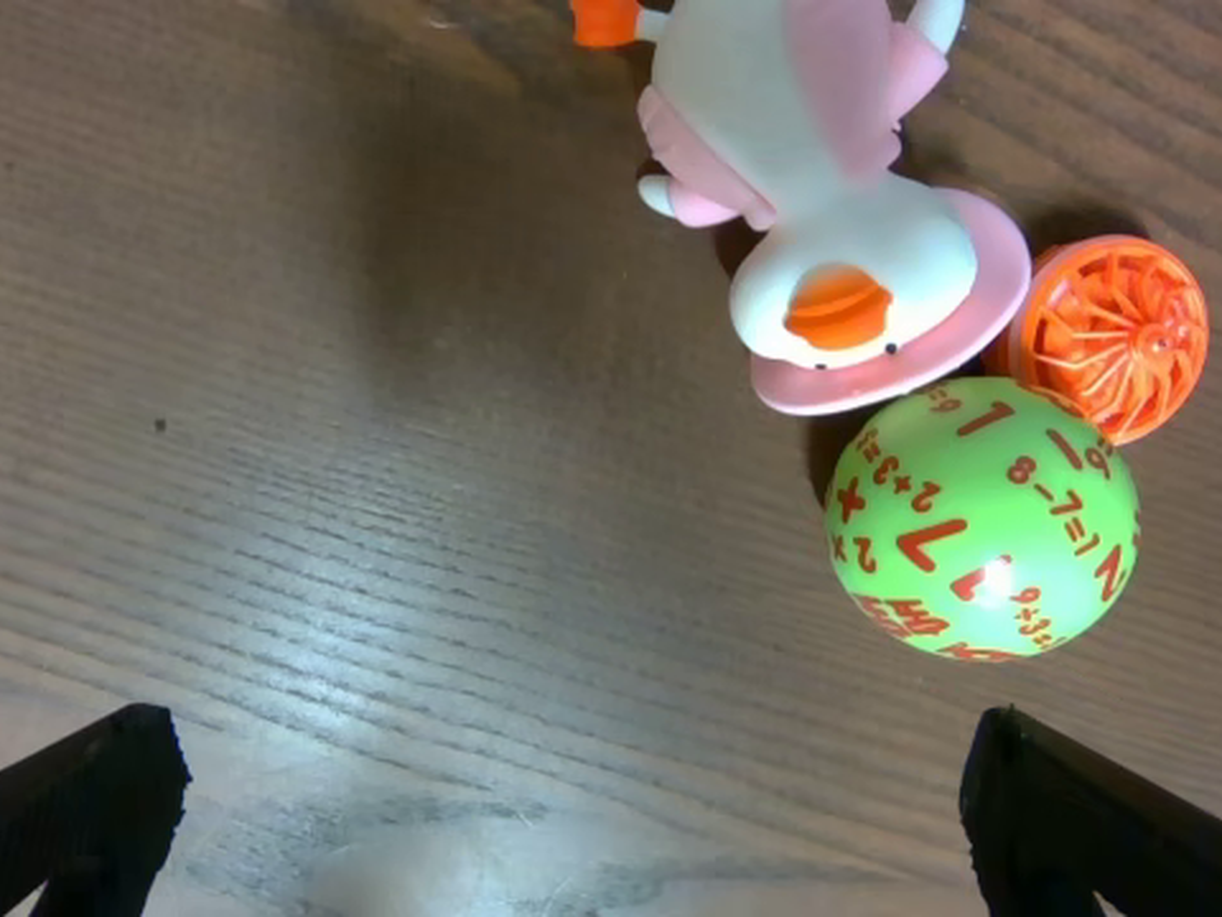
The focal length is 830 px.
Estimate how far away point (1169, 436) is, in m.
0.233
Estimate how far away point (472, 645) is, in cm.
22.3
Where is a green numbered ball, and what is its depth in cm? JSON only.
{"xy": [978, 500], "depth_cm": 16.6}
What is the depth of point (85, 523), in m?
0.208
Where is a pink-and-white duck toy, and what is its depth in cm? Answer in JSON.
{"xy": [884, 276], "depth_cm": 16.7}
